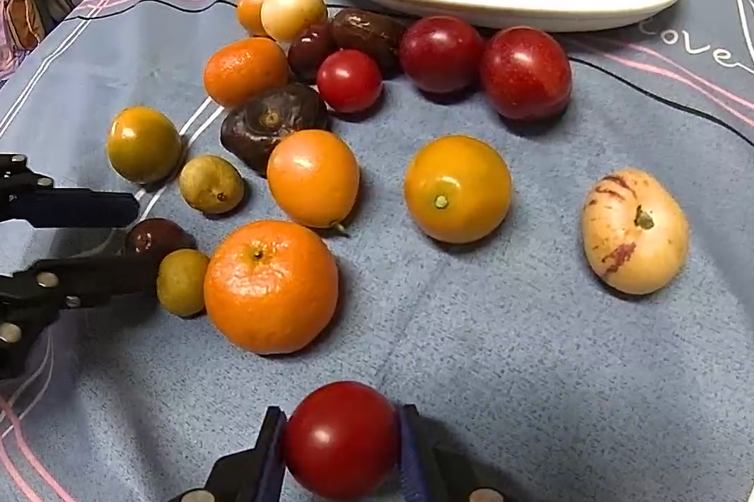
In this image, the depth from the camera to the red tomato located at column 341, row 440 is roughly 0.103 m.
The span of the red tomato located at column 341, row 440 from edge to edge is 0.032 m.
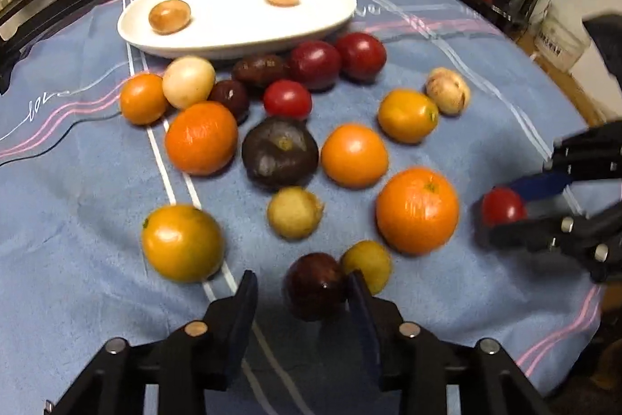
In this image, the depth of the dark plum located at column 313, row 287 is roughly 0.114 m.
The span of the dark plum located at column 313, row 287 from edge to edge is 0.027 m.
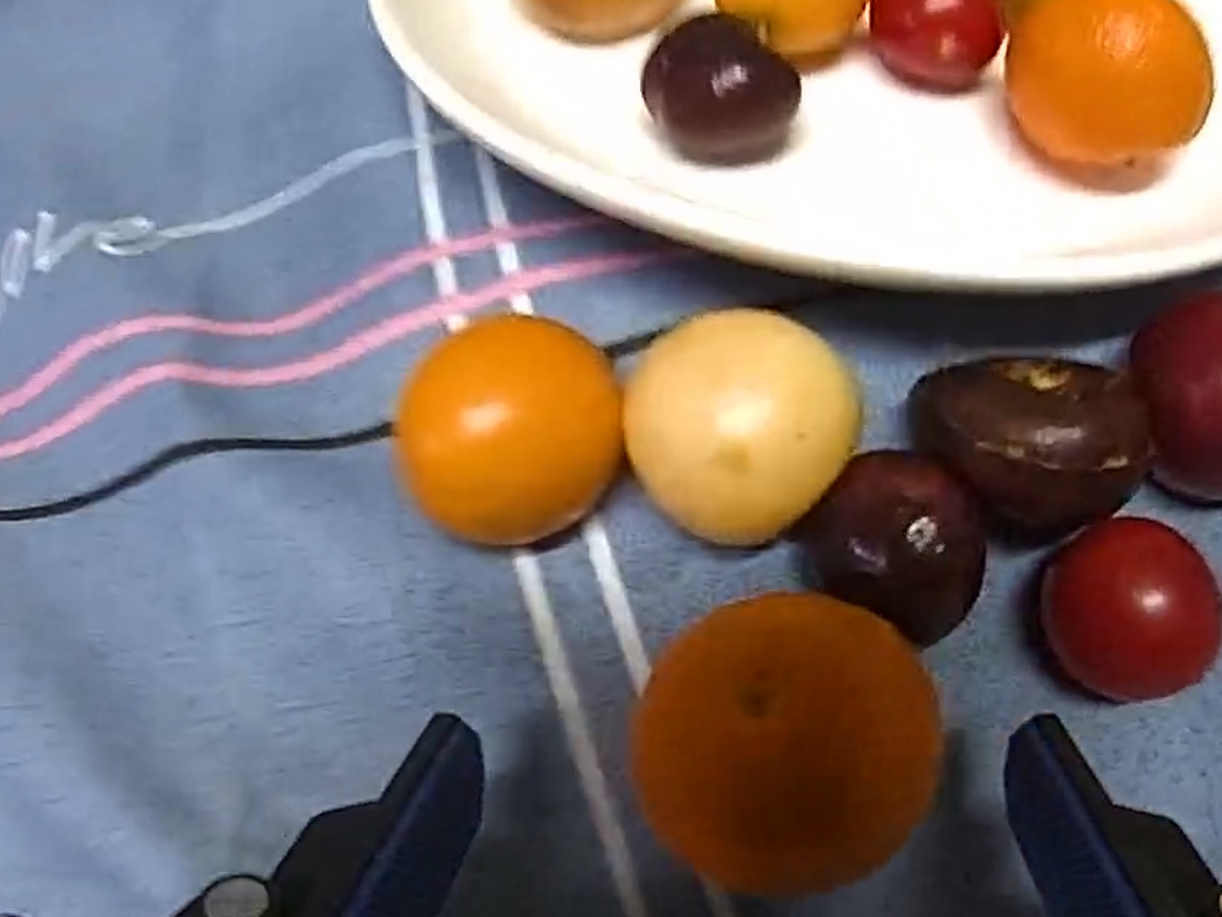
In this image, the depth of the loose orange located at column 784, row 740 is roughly 0.112 m.
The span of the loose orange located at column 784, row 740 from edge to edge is 0.044 m.
